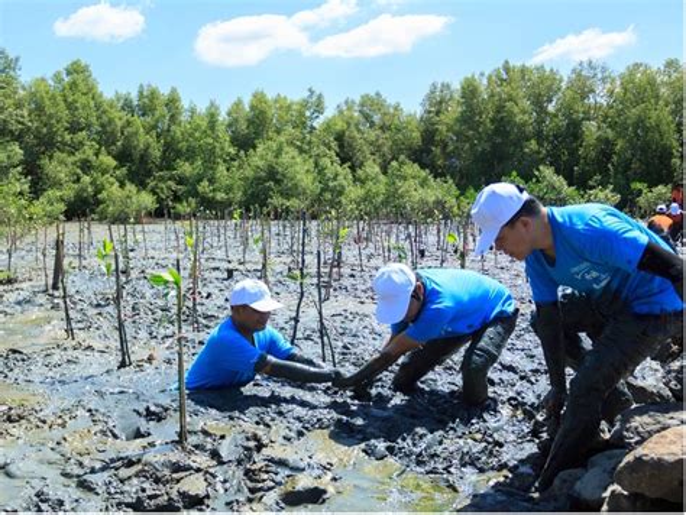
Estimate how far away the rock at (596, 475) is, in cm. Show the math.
Endpoints: (618, 448), (589, 510)
Actual size ≈ 34.4 cm
Size in the image = √((618 - 589)² + (510 - 448)²) = 68 px
Focal length ≈ 720 px
Depth = focal length · actual size / size in the image = 720 · 34.4 / 68 = 364.2 cm
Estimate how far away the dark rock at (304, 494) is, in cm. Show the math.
Endpoints: (280, 498), (327, 493)
Actual size ≈ 26.9 cm
Size in the image = √((327 - 280)² + (498 - 493)²) = 47 px
Depth = focal length · actual size / size in the image = 720 · 26.9 / 47 = 412.1 cm
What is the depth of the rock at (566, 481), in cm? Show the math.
Endpoints: (542, 497), (586, 469)
Actual size ≈ 27.8 cm
Size in the image = √((586 - 542)² + (497 - 469)²) = 52 px
Depth = focal length · actual size / size in the image = 720 · 27.8 / 52 = 384.9 cm
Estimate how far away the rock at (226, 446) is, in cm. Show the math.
Endpoints: (213, 451), (244, 451)
Actual size ≈ 19.5 cm
Size in the image = 244 - 213 = 31 px
Depth = focal length · actual size / size in the image = 720 · 19.5 / 31 = 452.9 cm
